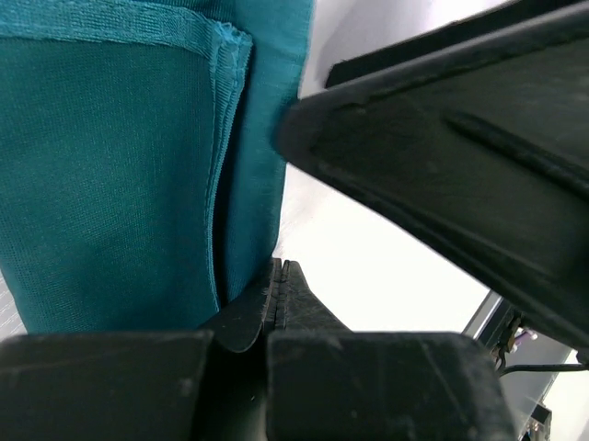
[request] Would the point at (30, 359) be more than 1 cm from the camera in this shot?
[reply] yes
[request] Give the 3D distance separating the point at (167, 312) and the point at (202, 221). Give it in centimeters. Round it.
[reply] 4 cm
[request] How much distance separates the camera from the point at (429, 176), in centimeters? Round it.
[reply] 7 cm
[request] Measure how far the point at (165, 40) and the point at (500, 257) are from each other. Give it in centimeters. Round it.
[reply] 10 cm
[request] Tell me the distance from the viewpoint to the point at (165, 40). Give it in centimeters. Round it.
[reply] 10 cm
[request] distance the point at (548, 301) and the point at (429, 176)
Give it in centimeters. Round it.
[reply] 3 cm
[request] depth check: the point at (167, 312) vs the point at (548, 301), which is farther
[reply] the point at (167, 312)
